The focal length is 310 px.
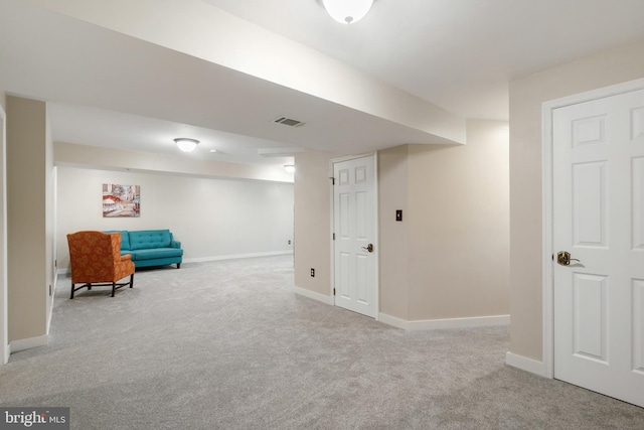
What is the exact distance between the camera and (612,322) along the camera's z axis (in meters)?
2.16

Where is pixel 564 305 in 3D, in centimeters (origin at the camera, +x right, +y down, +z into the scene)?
(185, 69, 238)

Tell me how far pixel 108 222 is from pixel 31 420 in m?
6.41

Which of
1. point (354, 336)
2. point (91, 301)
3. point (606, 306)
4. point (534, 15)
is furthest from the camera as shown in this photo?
point (91, 301)

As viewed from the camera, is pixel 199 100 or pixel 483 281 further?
pixel 483 281

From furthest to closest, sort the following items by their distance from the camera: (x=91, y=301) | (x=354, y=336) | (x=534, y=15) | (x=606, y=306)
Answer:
1. (x=91, y=301)
2. (x=354, y=336)
3. (x=606, y=306)
4. (x=534, y=15)

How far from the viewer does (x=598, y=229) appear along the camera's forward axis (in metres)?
2.23

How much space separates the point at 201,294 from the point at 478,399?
166 inches

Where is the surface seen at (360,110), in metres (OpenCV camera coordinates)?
(0.31, -0.84, 2.49)

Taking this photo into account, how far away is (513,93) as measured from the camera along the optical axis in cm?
268

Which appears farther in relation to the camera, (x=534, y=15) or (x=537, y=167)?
(x=537, y=167)

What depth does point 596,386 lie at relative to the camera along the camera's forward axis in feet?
7.29

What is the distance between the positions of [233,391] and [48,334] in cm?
241

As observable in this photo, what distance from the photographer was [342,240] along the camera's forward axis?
4.40m

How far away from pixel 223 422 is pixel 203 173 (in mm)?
5833

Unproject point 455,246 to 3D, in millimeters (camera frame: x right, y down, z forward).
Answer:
(1572, 368, 3664)

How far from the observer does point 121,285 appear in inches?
199

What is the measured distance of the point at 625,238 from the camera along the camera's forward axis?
212cm

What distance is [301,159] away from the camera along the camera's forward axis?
5.13 metres

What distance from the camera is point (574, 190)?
2336 mm

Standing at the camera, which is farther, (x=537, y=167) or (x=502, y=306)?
(x=502, y=306)

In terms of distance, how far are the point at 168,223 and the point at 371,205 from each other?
6.28 meters

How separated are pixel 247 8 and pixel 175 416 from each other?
98.2 inches
